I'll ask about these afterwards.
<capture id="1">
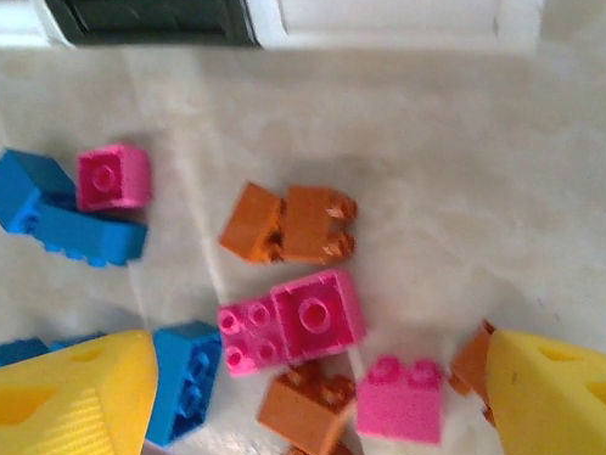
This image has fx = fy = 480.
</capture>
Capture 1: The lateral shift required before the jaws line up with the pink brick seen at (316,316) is 1 millimetre to the left.
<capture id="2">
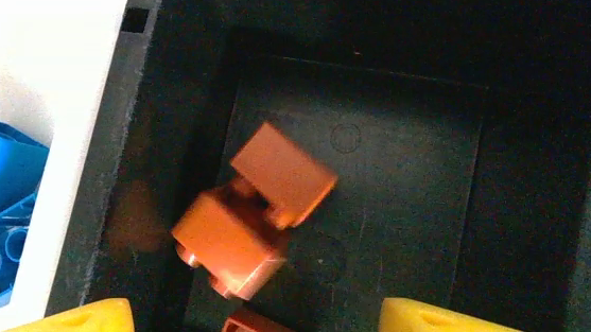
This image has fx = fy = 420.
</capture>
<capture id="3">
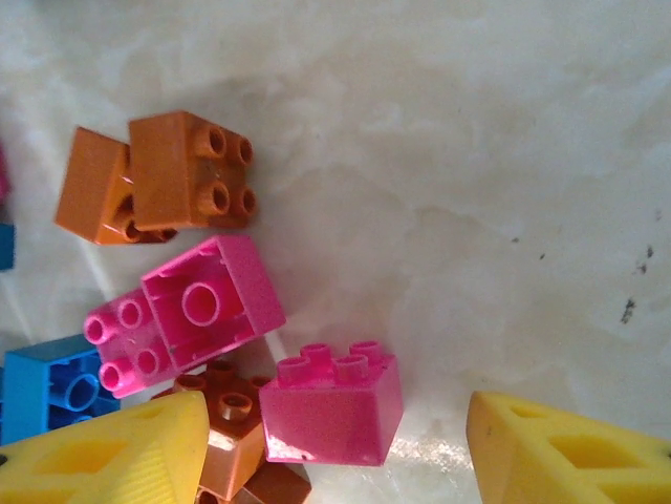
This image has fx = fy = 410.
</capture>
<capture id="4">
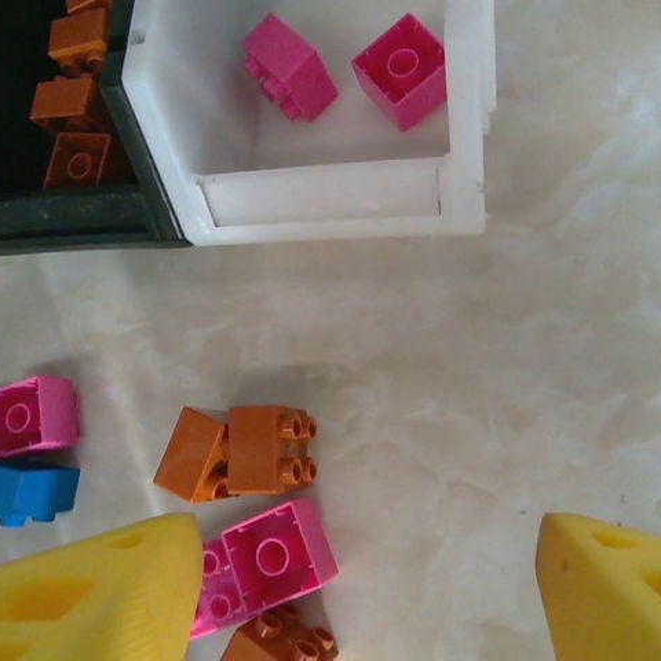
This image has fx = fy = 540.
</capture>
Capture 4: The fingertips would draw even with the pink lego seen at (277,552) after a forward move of 75 millimetres.
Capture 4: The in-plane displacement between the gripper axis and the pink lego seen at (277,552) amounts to 33 millimetres to the left and 84 millimetres down.
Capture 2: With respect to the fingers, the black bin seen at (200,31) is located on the left.
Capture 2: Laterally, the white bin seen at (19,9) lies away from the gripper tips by 122 millimetres to the left.
